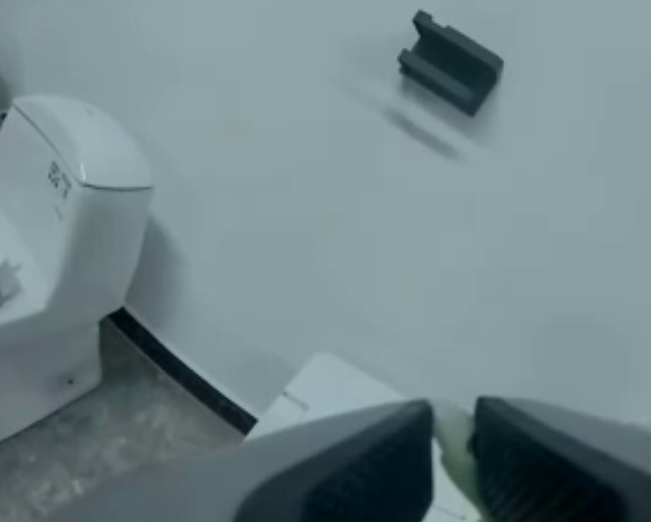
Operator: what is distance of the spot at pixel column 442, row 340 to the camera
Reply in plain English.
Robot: I'd estimate 693 millimeters.
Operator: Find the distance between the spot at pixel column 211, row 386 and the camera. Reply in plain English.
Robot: It's about 1013 millimeters away.
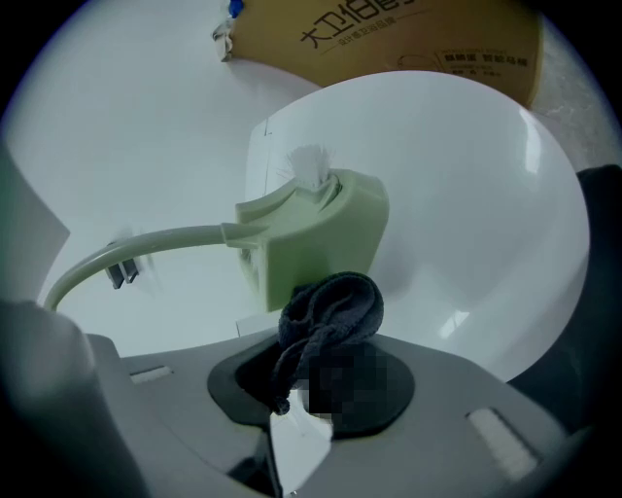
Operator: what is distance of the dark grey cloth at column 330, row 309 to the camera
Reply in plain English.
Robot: I'd estimate 86 millimeters.
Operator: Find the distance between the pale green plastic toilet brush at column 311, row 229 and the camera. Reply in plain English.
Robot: It's about 86 millimeters away.
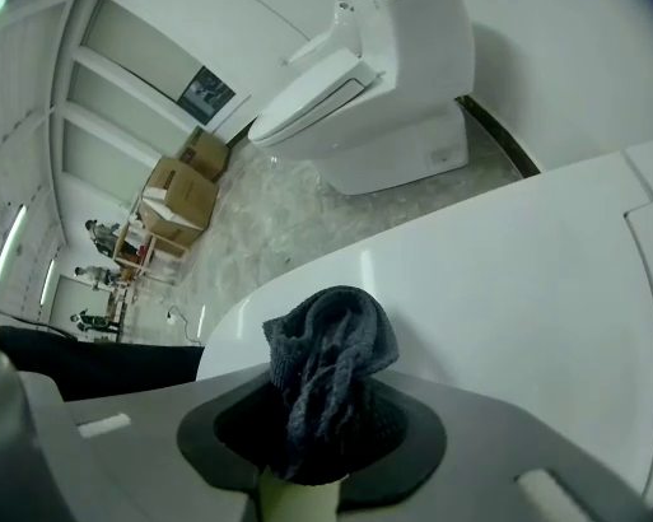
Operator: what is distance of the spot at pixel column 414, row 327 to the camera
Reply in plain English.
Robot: I'd estimate 117 millimeters.
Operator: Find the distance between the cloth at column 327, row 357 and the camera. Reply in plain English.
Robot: It's about 86 millimeters away.
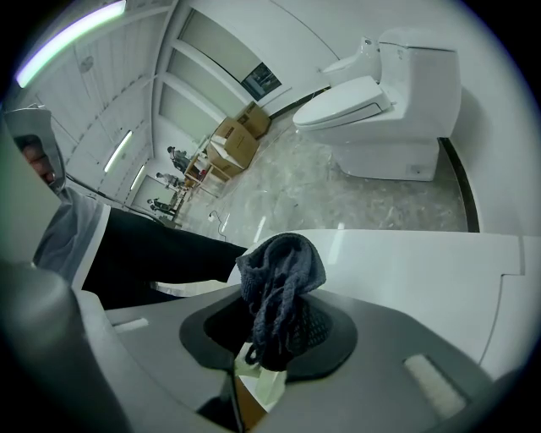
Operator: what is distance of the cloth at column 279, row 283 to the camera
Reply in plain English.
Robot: I'd estimate 87 millimeters.
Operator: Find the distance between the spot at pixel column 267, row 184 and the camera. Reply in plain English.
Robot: It's about 1279 millimeters away.
